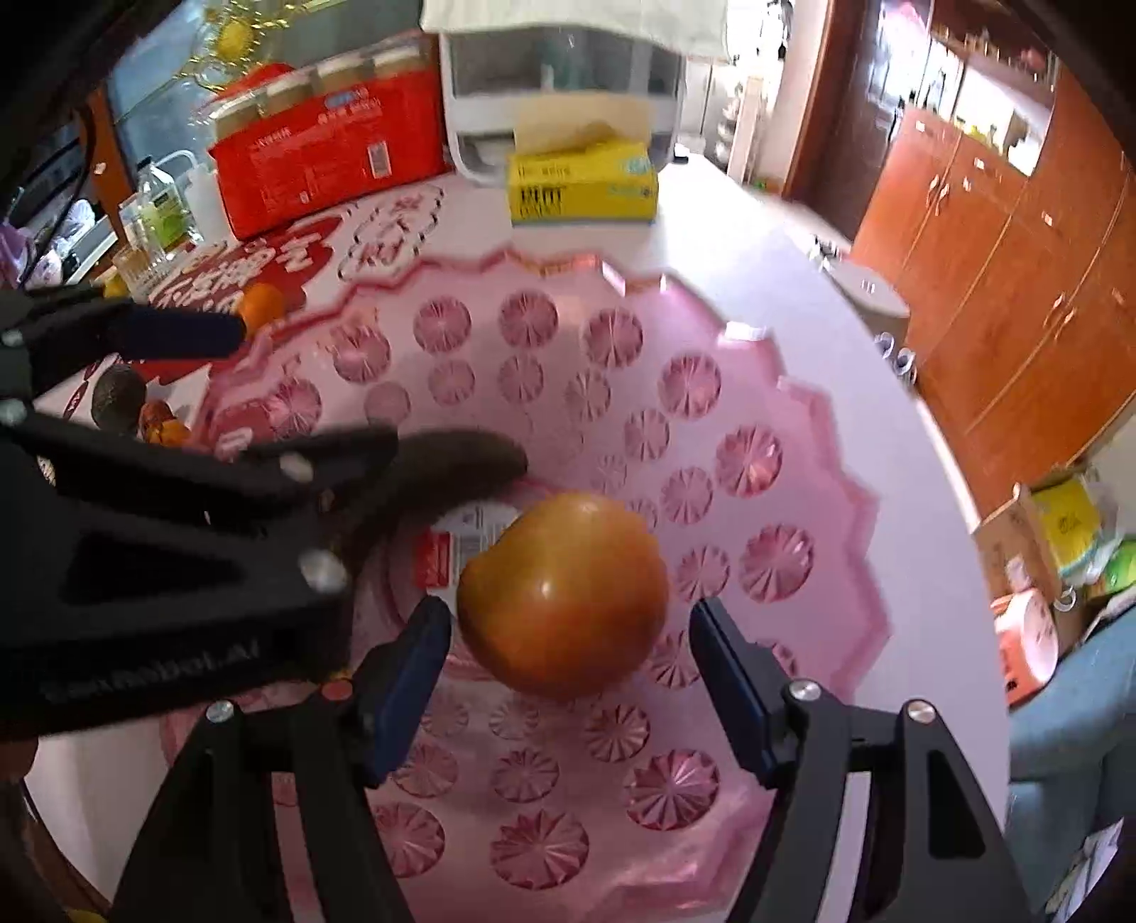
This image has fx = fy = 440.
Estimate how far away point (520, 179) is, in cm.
30.0
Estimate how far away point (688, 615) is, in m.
0.152
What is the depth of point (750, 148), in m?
2.100
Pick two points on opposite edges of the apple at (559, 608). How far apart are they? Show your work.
True size: about 6.1 cm
Opposite edges: (489, 673), (648, 528)
Size in pixels = sqrt((648 - 489)^2 + (673 - 528)^2) = 215 px
